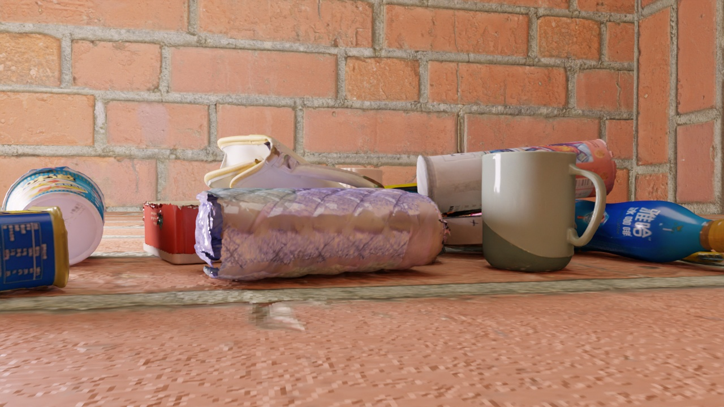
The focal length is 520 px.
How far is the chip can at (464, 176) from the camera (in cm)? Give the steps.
Edges: (417, 186), (616, 167)
Physical size across the line of sight ≈ 23.3 cm
Apparent size = sqrt((616 - 417)^2 + (186 - 167)^2) = 200 px
Depth = focal length * physical size / apparent size = 520 * 23.3 / 200 = 60.6 cm
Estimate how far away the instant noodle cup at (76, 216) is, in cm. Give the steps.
Edges: (17, 179), (98, 245)
Physical size across the line of sight ≈ 10.4 cm
Apparent size = sqrt((98 - 17)^2 + (245 - 179)^2) = 104 px
Depth = focal length * physical size / apparent size = 520 * 10.4 / 104 = 52.0 cm
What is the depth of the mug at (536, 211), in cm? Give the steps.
Edges: (481, 211), (604, 211)
Physical size across the line of sight ≈ 11.3 cm
Apparent size = 604 - 481 = 123 px
Depth = focal length * physical size / apparent size = 520 * 11.3 / 123 = 47.8 cm
